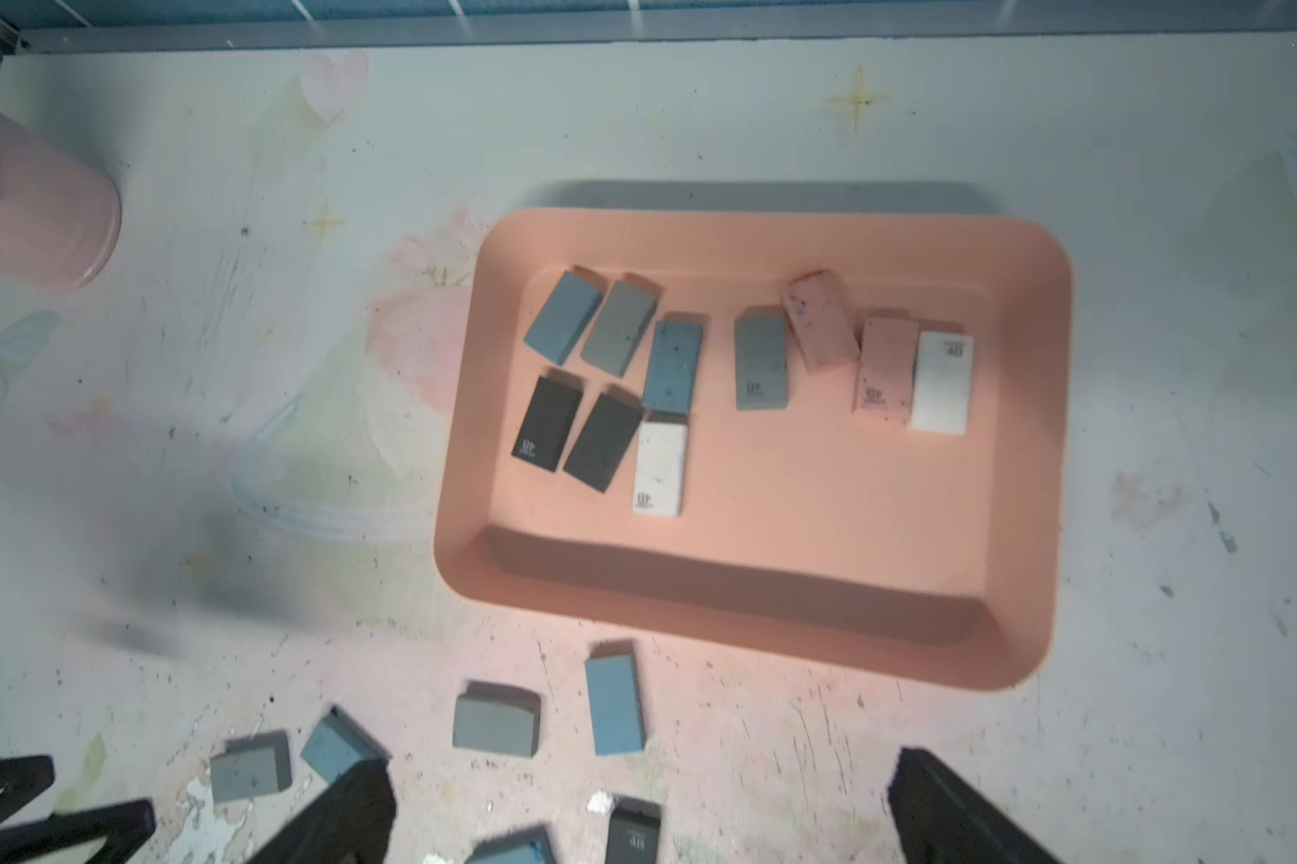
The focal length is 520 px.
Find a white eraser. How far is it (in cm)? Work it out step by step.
Position in the image: (660, 468)
Edge pixels: (655, 516), (664, 422)
Size in pixels = sqrt((664 - 655)^2 + (516 - 422)^2) = 94 px
Actual size ≈ 4.6 cm
Depth = focal length * actual size / size in pixels = 520 * 4.6 / 94 = 25.4 cm
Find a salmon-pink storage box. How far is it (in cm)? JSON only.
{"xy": [1035, 449], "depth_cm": 22.9}
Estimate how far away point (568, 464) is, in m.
0.28
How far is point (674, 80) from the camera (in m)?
0.32
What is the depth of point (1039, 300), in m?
0.24
